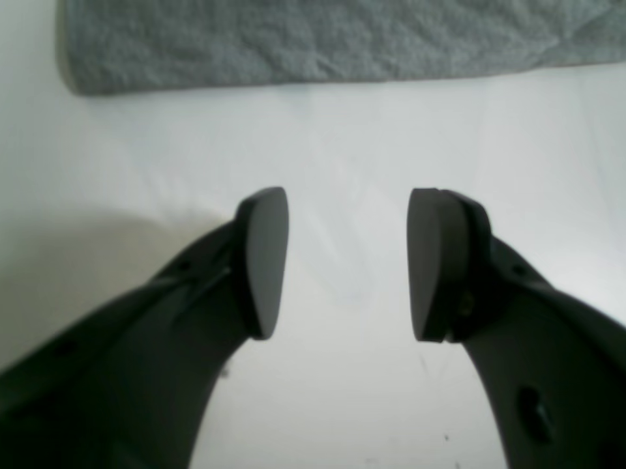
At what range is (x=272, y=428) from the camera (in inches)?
6.56

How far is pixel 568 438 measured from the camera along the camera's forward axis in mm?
56

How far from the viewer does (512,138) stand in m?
0.19

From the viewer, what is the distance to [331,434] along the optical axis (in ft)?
0.54

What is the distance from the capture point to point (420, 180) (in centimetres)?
18.2

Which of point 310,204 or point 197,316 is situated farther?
point 310,204

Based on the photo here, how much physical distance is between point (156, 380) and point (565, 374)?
0.244 ft

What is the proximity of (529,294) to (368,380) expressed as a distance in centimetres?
11.9

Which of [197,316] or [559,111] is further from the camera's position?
[559,111]

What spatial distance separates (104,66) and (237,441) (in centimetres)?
19.1

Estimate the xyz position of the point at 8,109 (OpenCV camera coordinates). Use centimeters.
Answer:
(-14.4, -6.0, 18.5)

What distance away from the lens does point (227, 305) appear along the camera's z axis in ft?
0.29

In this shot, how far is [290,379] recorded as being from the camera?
0.558 ft

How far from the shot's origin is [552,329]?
0.06 metres

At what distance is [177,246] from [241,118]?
0.07 metres

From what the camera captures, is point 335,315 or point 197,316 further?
point 335,315

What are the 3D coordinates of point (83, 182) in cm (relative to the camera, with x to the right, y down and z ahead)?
(-10.8, -2.5, 18.2)

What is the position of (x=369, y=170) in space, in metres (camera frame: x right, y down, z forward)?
(0.030, -0.033, 0.183)

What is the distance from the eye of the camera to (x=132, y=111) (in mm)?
187

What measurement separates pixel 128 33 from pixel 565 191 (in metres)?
0.24

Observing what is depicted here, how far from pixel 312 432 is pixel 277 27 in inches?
8.01
